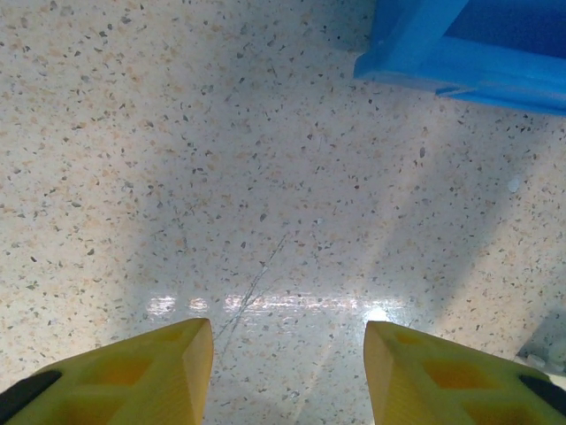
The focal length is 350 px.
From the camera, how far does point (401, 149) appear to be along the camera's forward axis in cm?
18.8

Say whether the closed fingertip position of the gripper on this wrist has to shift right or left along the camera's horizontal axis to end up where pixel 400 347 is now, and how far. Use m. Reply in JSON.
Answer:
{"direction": "right", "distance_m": 0.024}

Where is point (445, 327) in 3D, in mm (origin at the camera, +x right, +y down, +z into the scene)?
(105, 74, 220)

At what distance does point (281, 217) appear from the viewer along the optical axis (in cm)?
18.8

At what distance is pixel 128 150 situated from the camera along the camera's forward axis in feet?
0.56

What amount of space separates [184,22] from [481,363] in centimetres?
17.2

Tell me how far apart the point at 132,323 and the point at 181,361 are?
5.55 inches

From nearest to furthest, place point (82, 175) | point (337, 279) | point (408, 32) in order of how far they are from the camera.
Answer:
point (408, 32)
point (82, 175)
point (337, 279)

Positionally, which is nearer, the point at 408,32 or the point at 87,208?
the point at 408,32

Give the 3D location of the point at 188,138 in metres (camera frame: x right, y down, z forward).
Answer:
(-0.047, -0.037, 0.172)

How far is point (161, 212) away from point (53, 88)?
75mm

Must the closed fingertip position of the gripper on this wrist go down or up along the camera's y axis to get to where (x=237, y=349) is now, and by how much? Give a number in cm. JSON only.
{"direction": "down", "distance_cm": 4.7}

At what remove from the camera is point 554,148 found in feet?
0.66

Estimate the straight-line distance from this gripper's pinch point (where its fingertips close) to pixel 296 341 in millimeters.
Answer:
123

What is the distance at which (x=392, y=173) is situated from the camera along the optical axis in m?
0.19

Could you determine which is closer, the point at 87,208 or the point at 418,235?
the point at 87,208

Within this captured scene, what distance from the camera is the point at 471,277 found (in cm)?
21.4

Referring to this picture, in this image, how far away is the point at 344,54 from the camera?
0.564ft

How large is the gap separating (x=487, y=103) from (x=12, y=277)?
0.25 metres

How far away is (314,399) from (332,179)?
0.467 feet

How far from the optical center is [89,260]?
179 mm

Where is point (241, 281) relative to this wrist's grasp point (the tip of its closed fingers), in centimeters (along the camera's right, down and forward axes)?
(-2.4, 0.5, 10.1)

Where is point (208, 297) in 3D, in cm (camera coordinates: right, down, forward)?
(-4.2, 4.8, 19.3)

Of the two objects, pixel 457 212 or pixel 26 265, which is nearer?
pixel 26 265

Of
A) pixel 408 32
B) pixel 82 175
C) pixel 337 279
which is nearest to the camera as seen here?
pixel 408 32

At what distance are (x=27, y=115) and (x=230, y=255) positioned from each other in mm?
118

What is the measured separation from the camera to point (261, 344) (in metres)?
0.20
